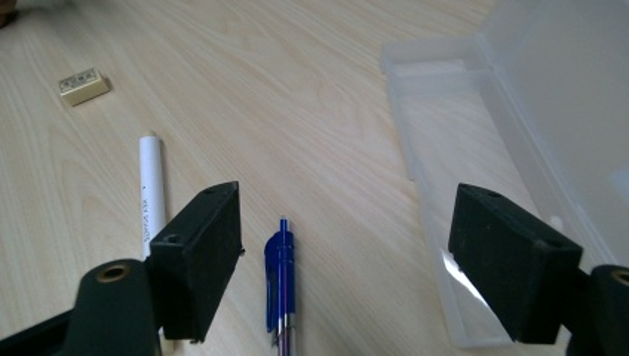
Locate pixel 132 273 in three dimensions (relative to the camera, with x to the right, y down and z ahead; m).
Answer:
(-0.036, 0.019, 0.063)

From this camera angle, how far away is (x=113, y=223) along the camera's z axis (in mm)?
198

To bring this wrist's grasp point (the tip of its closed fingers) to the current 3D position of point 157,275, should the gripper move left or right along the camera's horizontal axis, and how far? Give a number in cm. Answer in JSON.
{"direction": "left", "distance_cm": 4.1}

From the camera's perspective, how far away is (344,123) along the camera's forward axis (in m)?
0.232

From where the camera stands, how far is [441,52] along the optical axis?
0.859 ft

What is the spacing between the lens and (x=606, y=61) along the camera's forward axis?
0.521 feet

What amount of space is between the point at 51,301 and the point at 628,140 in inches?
11.91

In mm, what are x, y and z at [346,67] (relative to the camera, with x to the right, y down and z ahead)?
(27, -92, 267)

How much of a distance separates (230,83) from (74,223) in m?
0.148

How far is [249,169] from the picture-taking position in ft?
0.703

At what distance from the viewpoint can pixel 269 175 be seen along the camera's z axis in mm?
210

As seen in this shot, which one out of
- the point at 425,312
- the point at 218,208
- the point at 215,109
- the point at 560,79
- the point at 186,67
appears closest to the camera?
the point at 218,208

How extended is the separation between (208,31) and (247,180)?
0.610 ft

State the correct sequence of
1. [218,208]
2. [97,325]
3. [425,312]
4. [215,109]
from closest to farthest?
1. [97,325]
2. [218,208]
3. [425,312]
4. [215,109]

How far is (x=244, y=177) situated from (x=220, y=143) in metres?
0.037

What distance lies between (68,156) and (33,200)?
3.8 cm

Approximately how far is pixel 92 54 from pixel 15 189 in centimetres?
15.2

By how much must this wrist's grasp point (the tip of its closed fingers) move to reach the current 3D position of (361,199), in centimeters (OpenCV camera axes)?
(2.0, 0.7, 8.4)

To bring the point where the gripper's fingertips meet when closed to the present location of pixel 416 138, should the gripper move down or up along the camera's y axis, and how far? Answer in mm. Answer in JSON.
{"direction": "up", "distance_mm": 33}

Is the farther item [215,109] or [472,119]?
[215,109]

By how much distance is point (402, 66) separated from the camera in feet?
0.871

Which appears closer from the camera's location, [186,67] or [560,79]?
[560,79]

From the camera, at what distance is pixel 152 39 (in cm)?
31.1

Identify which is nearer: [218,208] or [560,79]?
[218,208]

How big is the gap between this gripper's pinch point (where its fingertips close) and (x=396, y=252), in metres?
0.081

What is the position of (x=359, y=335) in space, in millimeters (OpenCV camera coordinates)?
(22, 76, 154)

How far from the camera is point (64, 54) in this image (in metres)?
0.306
